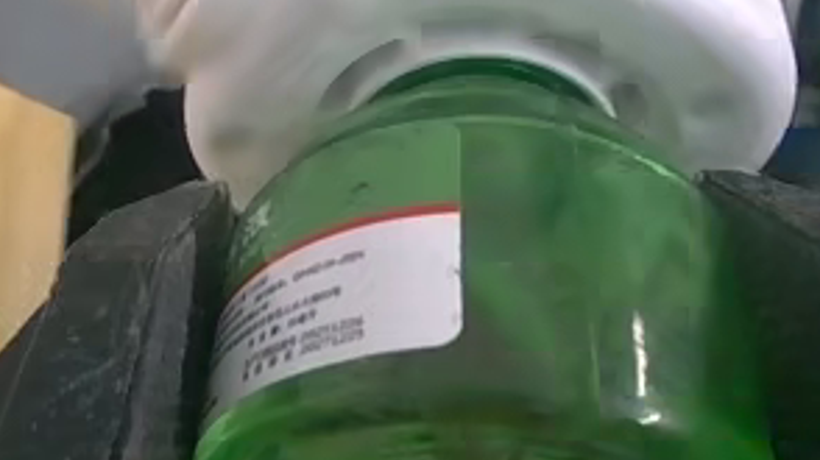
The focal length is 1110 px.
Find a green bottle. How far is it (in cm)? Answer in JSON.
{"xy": [483, 441], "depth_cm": 7.0}
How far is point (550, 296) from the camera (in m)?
0.073
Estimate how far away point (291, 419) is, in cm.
7.2
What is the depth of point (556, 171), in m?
0.079
